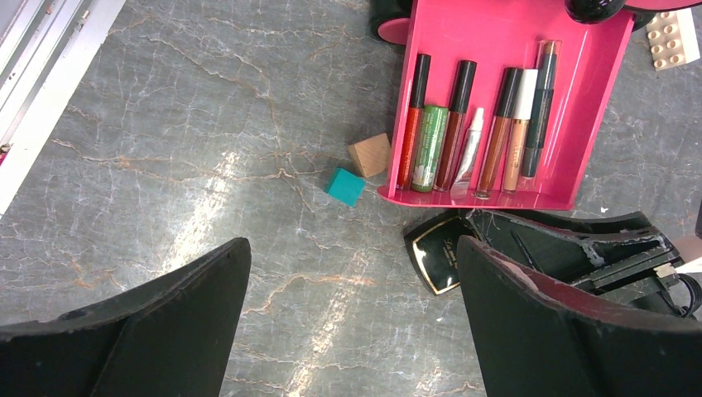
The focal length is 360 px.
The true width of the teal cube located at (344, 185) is 3 cm.
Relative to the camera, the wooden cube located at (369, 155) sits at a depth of 30 cm.
